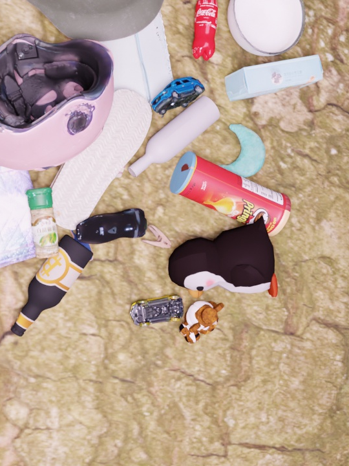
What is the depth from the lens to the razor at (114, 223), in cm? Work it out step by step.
Opposite edges: (73, 232), (147, 221)
True size parallel to the image plane ~ 12.7 cm
Size in the image = sqrt((147 - 73)**2 + (232 - 221)**2) = 75 px
Focal length ~ 590 px
Depth = focal length * true size / size in the image = 590 * 12.7 / 75 = 99.9 cm
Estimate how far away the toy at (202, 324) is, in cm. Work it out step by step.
Opposite edges: (210, 301), (191, 343)
True size parallel to the image plane ~ 8.3 cm
Size in the image = sqrt((210 - 191)**2 + (343 - 301)**2) = 46 px
Depth = focal length * true size / size in the image = 590 * 8.3 / 46 = 106.5 cm
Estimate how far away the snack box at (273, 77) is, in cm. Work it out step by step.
Opposite edges: (225, 87), (322, 67)
True size parallel to the image plane ~ 18.8 cm
Size in the image = sqrt((322 - 225)**2 + (87 - 67)**2) = 99 px
Depth = focal length * true size / size in the image = 590 * 18.8 / 99 = 112.0 cm
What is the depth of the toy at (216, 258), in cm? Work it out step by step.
Opposite edges: (169, 257), (274, 256)
True size parallel to the image plane ~ 18.8 cm
Size in the image = sqrt((274 - 169)**2 + (257 - 256)**2) = 105 px
Depth = focal length * true size / size in the image = 590 * 18.8 / 105 = 105.6 cm
